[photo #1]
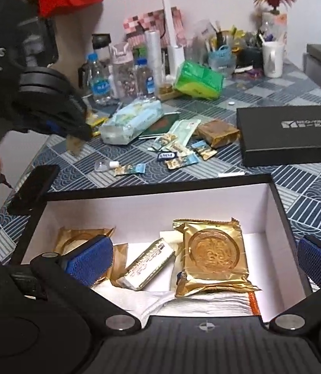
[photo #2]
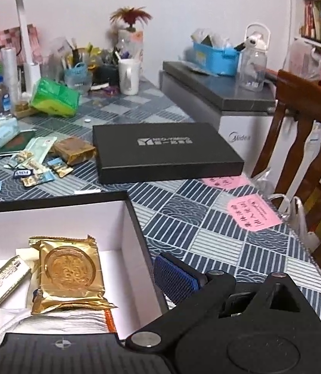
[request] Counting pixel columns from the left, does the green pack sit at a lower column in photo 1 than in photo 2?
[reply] No
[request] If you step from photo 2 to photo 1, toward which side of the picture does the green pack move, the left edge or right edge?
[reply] Right edge
